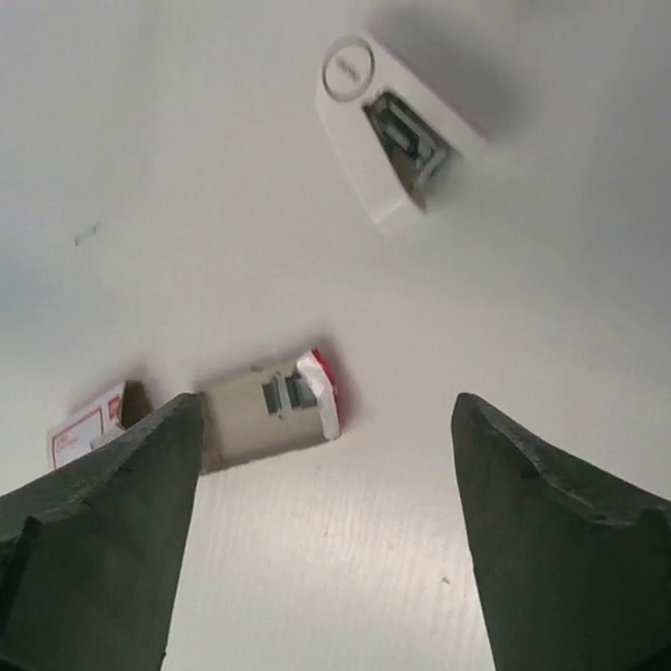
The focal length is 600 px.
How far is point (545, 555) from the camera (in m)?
0.086
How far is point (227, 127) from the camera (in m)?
0.268
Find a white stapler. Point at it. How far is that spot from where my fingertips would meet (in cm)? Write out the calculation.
Where the fingertips would meet: at (326, 405), depth ~ 14.9 cm
White stapler: at (396, 129), depth ~ 20.5 cm
Forward = object depth - fingertip depth = 20.5 - 14.9 = 5.6 cm
Right of the fingertips ~ 2.3 cm
Down from the fingertips ~ -8.8 cm
Total distance = sqrt(forward**2 + right**2 + down**2) = sqrt(5.6**2 + 2.3**2 + (-8.8)**2) = 10.7 cm
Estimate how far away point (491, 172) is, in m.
0.209
